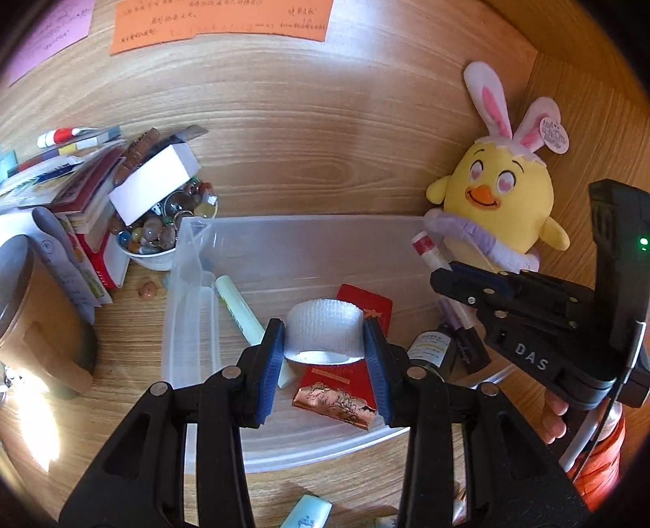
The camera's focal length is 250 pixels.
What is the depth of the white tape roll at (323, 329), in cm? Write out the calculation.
Actual size ≈ 3.6 cm
Edge pixels: (286, 332), (362, 332)
Apparent size = 362 - 286 = 76 px
Distance = focal length * actual size / apparent size = 250 * 3.6 / 76 = 11.8 cm
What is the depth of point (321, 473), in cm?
12.8
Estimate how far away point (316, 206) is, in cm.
31.5
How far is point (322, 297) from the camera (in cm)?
23.3
